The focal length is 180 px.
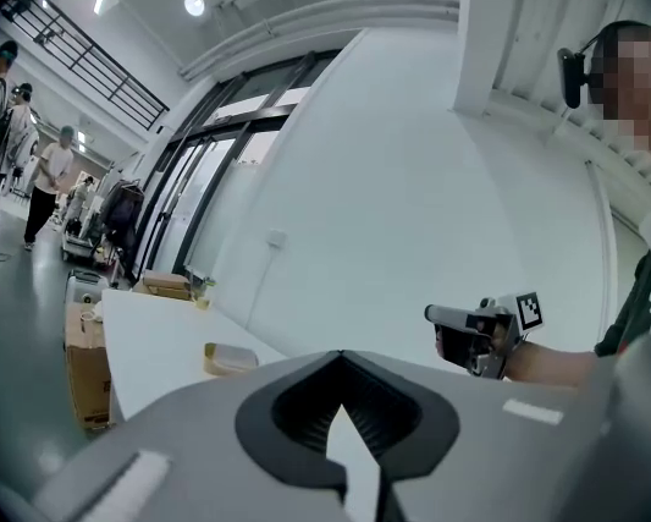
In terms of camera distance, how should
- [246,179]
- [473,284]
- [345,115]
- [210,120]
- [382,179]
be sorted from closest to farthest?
[473,284]
[382,179]
[345,115]
[246,179]
[210,120]

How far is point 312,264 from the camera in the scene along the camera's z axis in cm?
88.2

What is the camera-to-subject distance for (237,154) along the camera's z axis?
72.84 inches

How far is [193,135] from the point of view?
2335mm

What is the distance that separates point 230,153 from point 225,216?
762 mm

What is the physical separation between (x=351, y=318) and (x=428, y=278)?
14.48 inches

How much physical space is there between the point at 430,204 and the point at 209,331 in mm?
1129

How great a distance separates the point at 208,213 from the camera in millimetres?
1805

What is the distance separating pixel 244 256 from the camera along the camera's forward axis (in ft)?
3.403

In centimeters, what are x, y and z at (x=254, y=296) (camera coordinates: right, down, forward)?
(-38.0, 18.8, 95.5)

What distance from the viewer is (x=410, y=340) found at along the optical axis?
66.1cm

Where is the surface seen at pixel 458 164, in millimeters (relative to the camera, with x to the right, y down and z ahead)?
(654, -492, 724)

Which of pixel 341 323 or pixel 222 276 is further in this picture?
pixel 222 276

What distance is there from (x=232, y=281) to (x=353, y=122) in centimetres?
122.3

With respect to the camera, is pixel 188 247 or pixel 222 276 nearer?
pixel 222 276

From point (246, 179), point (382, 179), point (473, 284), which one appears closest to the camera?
point (473, 284)

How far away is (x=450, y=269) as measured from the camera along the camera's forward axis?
0.662 meters

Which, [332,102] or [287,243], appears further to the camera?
[332,102]

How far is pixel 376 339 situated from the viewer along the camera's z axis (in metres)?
0.708

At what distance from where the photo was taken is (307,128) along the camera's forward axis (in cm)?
113.0

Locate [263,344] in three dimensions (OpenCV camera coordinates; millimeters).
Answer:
(-298, 388, 811)

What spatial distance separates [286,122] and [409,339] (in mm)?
1579

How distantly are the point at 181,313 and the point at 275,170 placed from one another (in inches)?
38.32
